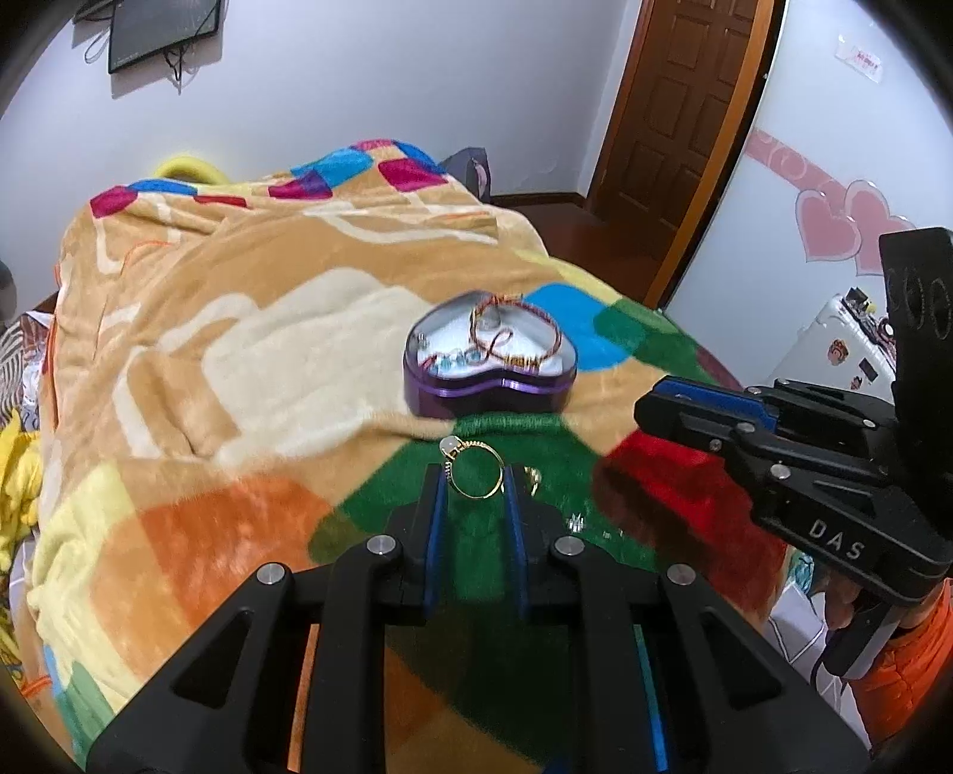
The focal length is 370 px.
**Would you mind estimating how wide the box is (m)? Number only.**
0.102

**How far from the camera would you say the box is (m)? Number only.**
0.193

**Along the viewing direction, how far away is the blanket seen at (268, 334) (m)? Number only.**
0.236

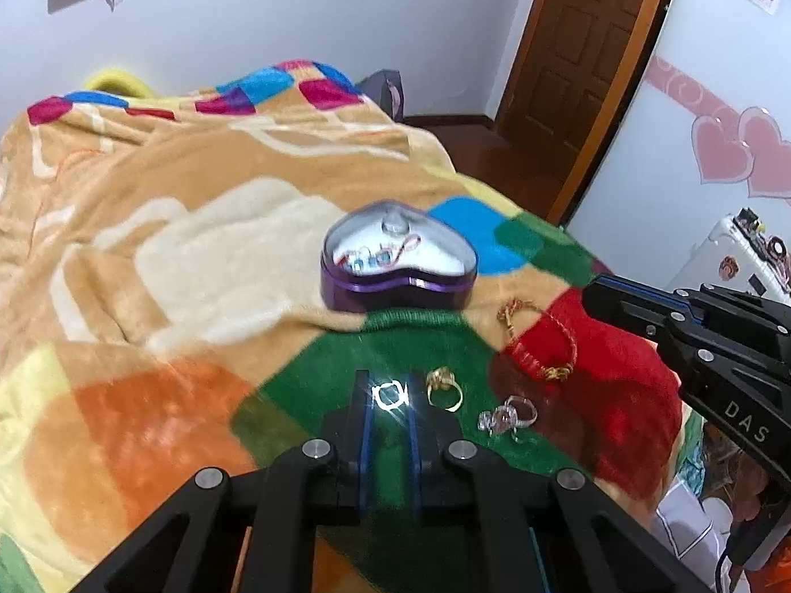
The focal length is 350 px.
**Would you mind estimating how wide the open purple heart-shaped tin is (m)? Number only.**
0.100

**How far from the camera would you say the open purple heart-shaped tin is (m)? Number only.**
0.204

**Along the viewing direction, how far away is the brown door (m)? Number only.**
1.216

